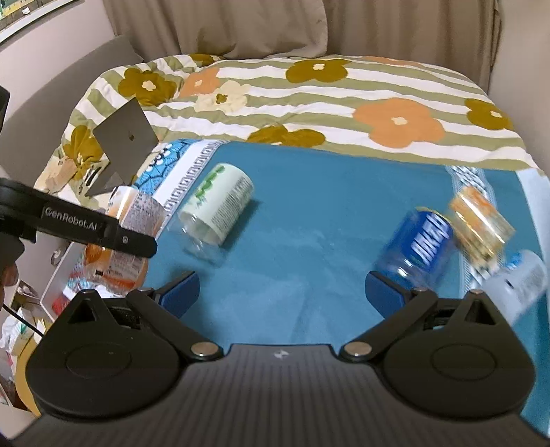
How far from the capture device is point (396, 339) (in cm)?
6.1

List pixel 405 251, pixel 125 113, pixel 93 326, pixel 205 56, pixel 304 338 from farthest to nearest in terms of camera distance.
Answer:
pixel 205 56 → pixel 125 113 → pixel 304 338 → pixel 405 251 → pixel 93 326

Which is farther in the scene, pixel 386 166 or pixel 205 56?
pixel 205 56

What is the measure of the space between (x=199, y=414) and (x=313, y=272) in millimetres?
249

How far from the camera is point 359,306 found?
0.25m

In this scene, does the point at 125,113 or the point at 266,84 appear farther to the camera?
the point at 266,84

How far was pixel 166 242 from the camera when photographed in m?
0.34

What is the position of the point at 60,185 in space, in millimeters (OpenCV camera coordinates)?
(-898, -148, 808)

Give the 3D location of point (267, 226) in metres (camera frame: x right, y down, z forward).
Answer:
(-0.009, 0.004, 0.326)

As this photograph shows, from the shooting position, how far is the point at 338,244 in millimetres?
294

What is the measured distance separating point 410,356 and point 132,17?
6.321 feet

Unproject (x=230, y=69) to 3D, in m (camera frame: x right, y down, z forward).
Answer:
(-0.216, -0.735, 1.083)

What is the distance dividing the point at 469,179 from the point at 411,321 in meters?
0.37

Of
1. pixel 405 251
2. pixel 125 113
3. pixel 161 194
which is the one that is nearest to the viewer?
pixel 405 251

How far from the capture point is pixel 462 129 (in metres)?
0.62

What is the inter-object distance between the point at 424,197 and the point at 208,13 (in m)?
1.51

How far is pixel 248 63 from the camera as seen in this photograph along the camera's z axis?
1.09 meters

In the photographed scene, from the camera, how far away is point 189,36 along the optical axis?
1.22 metres

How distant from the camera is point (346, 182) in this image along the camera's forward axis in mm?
348

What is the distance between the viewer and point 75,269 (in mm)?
322

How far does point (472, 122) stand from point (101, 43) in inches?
79.84

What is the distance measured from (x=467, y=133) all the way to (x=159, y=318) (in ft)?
2.86

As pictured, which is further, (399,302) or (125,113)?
(125,113)
